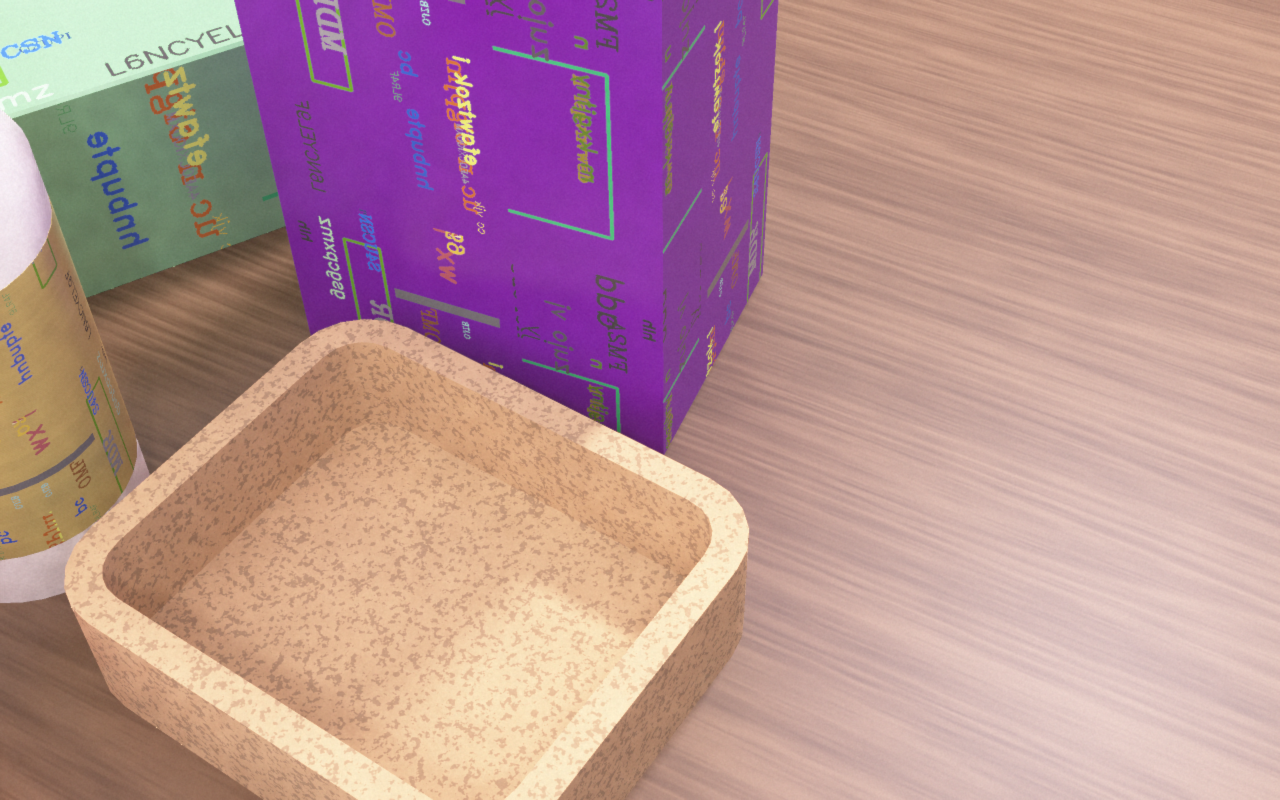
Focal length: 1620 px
If I'm looking through this camera, how far away is the tray @ (x=413, y=585)? -> ~34.6cm
How far away from the viewer does the spot at pixel (x=105, y=331) sit? -> ~40.4cm
Please tell me whether the spot at pixel (x=893, y=154) or the spot at pixel (x=581, y=633) is farther from the camera. -> the spot at pixel (x=893, y=154)
